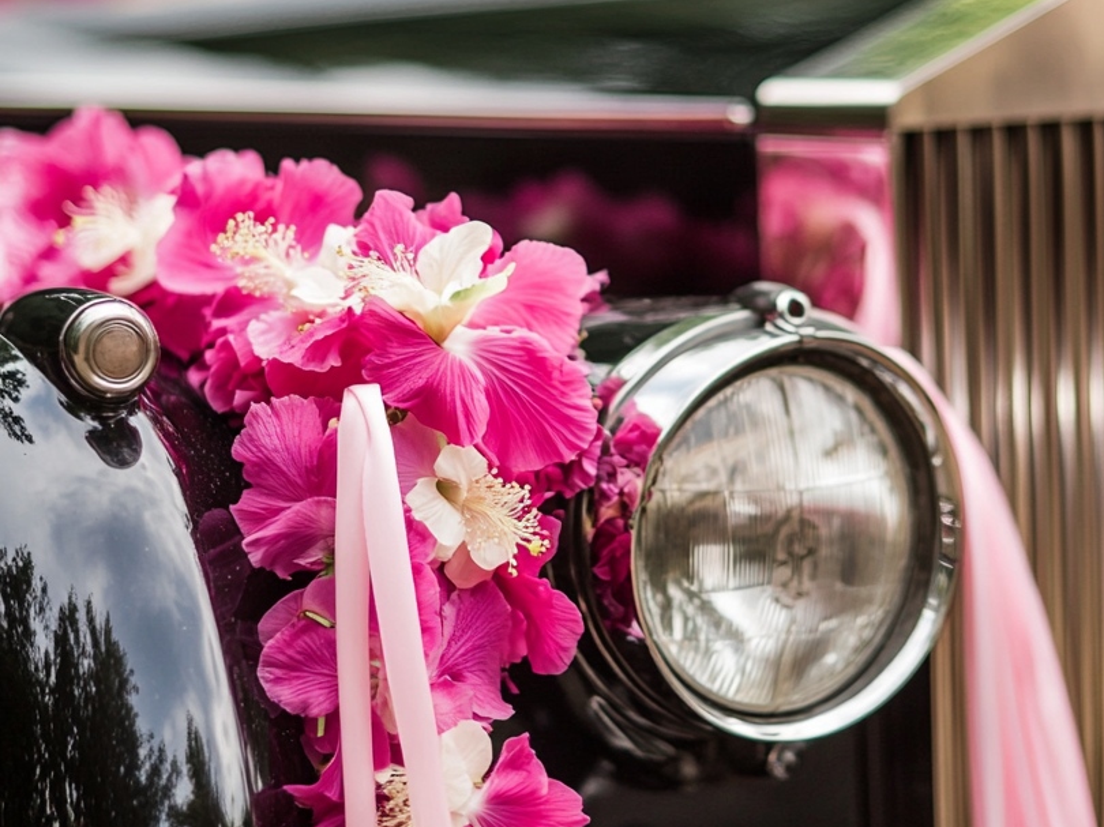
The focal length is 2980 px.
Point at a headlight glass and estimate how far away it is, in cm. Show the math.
Pixel: (777, 544)
Edges: (736, 711), (814, 368)
Span in the image = sqrt((814 - 736)**2 + (711 - 368)**2) = 352 px
Real span ~ 17.2 cm
Distance = focal length * real span / span in the image = 2980 * 17.2 / 352 = 145.6 cm
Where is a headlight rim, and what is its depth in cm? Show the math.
Pixel: (691, 388)
Edges: (761, 743), (798, 293)
Span in the image = sqrt((798 - 761)**2 + (743 - 293)**2) = 452 px
Real span ~ 22.2 cm
Distance = focal length * real span / span in the image = 2980 * 22.2 / 452 = 146.4 cm
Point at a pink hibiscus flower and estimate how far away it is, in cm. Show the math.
Pixel: (473, 333)
Edges: (374, 198), (575, 454)
Span in the image = sqrt((575 - 374)**2 + (454 - 198)**2) = 325 px
Real span ~ 15.5 cm
Distance = focal length * real span / span in the image = 2980 * 15.5 / 325 = 142.1 cm
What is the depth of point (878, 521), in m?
1.47
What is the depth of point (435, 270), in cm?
141.8
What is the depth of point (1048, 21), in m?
1.62
